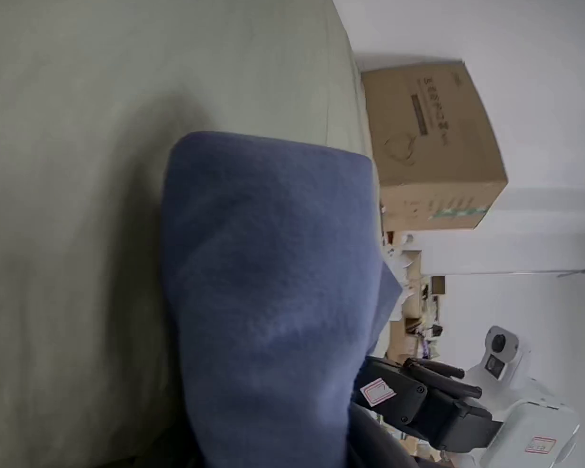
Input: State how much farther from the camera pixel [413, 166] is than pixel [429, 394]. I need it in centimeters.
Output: 74.3 centimeters
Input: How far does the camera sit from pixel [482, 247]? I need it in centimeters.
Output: 278.2 centimeters
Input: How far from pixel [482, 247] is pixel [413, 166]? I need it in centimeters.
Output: 269.1 centimeters
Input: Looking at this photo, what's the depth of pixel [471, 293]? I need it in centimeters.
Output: 279.5 centimeters
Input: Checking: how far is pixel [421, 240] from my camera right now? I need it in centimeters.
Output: 295.8 centimeters
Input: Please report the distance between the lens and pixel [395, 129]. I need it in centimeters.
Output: 95.5 centimeters
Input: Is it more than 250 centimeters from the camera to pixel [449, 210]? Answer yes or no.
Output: no
